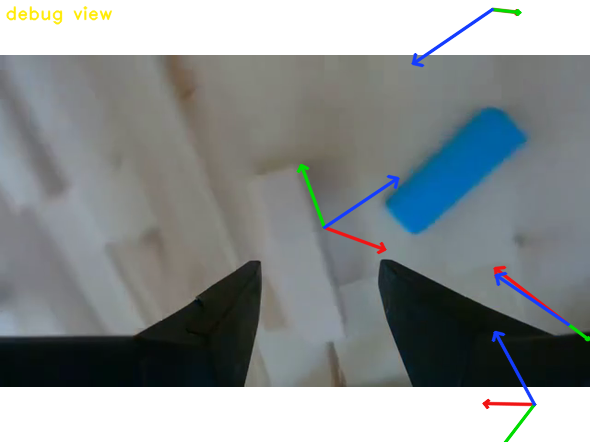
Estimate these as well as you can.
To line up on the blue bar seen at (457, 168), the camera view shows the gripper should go up.
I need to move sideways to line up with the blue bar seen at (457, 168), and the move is 7.8 cm right.
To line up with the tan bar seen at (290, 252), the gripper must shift left.
